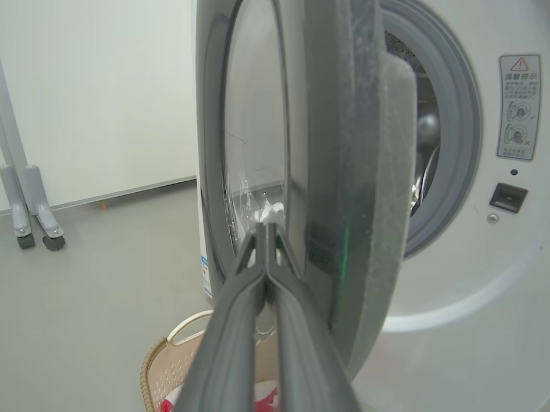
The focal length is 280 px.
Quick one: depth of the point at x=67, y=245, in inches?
35.7

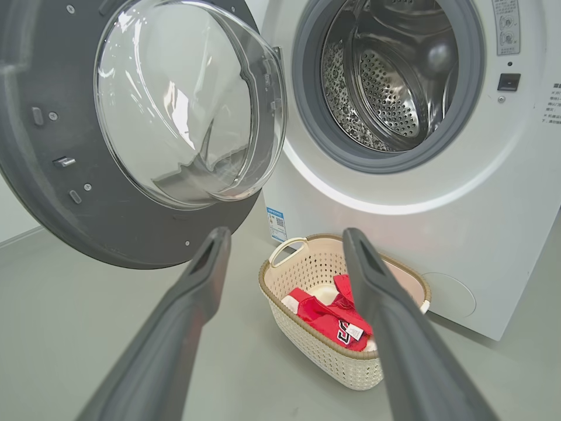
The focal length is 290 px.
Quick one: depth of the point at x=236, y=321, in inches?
26.2

